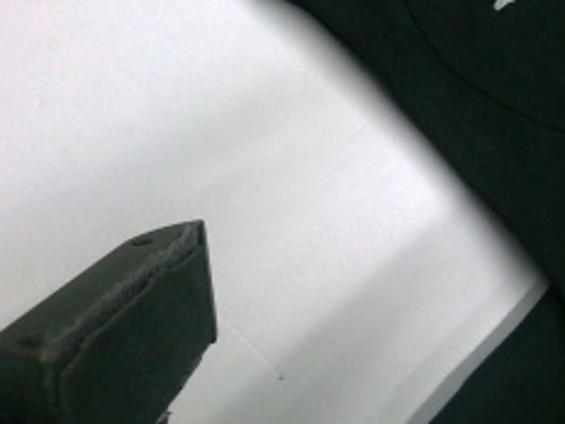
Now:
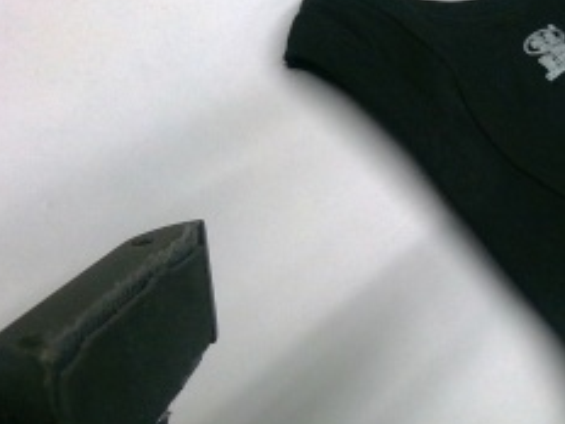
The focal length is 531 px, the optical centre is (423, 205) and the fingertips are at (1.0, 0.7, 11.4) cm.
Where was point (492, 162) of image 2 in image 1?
[442, 76]
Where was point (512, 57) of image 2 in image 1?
out of view
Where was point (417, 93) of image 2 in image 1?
[374, 15]
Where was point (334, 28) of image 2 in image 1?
out of view
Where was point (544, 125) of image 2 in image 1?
[490, 47]
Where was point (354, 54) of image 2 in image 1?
out of view
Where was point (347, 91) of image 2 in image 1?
[310, 12]
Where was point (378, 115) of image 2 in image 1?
[338, 32]
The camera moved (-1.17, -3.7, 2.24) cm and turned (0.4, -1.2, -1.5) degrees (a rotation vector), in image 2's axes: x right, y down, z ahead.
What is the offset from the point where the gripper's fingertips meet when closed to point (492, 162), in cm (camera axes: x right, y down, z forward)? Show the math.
In image 1: (442, 76)
Lens distortion: small
Corrected for the turn = (442, 76) rotated by (-0.4, 1.2, 1.5) degrees = (456, 80)
Parallax in y = 80 - 162 = -82 px
Pixels from centre = 80 - 205 = -125 px
Depth = (focal length · move down - pixels from centre · move ahead) / parallax = (531 · (-3.7) - (-125) · 2.24) / (-82) = (-1964.7 - (-280)) / (-82) = -1684.7 / (-82) = 20.5 cm
Right of the camera = (x - centre x) · depth / focal length = (492 - 423) · 20.5 / 531 = 2.7 cm
Down from the camera = (y - centre y) · depth / focal length = (162 - 205) · 20.5 / 531 = -1.7 cm
Offset = (right, down, depth) - fingertips = (2.7, -1.7, 20.5) - (1.0, 0.7, 11.4) = (1.7, -2.4, 9.1) cm
Between the fingers? no
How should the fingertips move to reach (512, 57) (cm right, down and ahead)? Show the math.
In image 1: out of view, so can't triangulate
Depth by eye ≈ 22.6 cm
Right of the camera = (x - centre x) · depth / focal length = (512 - 423) · 22.6 / 531 = 3.8 cm
Down from the camera = (y - centre y) · depth / focal length = (57 - 205) · 22.6 / 531 = -6.3 cm
Offset = (right, down, depth) - fingertips = (3.8, -6.3, 22.6) - (1.0, 0.7, 11.4) = (2.8, -7.0, 11.2) cm
Between the fingers? no
